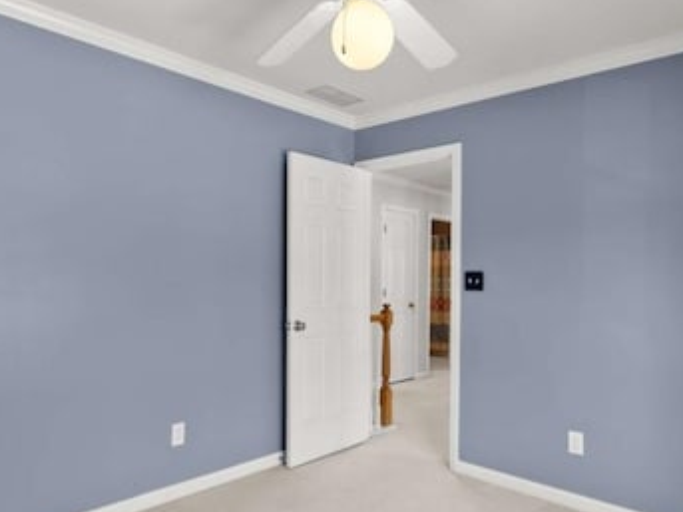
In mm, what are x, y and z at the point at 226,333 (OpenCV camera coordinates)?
(-711, 475, 3332)

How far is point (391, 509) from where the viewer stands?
300cm

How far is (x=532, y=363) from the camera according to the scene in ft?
10.9

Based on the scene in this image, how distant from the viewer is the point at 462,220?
11.9 ft

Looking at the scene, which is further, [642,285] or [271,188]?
[271,188]

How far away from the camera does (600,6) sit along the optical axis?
2.53 metres

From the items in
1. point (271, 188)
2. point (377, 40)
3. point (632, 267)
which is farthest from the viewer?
point (271, 188)

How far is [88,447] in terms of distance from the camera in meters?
2.70

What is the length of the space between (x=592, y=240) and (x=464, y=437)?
4.84ft

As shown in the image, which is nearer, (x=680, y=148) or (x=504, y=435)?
(x=680, y=148)

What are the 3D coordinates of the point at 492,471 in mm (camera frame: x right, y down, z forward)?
(935, 1339, 3457)

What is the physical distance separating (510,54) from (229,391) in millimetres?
2548

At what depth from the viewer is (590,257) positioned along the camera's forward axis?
10.2ft

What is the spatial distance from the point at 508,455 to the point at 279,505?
142 cm

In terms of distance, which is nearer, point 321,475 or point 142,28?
point 142,28

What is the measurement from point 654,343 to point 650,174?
0.88 m

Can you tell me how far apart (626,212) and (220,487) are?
109 inches

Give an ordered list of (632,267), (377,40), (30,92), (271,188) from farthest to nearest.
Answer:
(271,188) → (632,267) → (30,92) → (377,40)

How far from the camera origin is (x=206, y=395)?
10.6 feet

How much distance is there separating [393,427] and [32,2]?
382cm

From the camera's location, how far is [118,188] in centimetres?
283

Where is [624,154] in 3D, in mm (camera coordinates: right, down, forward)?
(1515, -546, 3006)

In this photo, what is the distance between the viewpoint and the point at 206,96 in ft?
10.7
